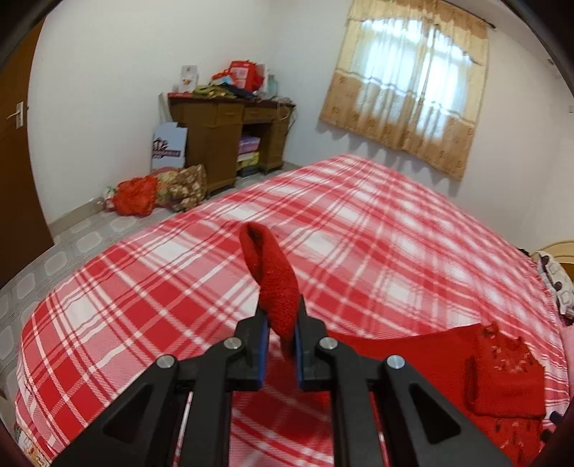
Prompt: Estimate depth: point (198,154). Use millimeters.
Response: 1400

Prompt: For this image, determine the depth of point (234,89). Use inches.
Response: 49.2

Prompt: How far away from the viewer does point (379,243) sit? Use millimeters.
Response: 417

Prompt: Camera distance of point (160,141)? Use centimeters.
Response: 136.7

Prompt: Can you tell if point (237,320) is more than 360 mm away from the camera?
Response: No

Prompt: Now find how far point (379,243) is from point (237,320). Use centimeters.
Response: 32.5

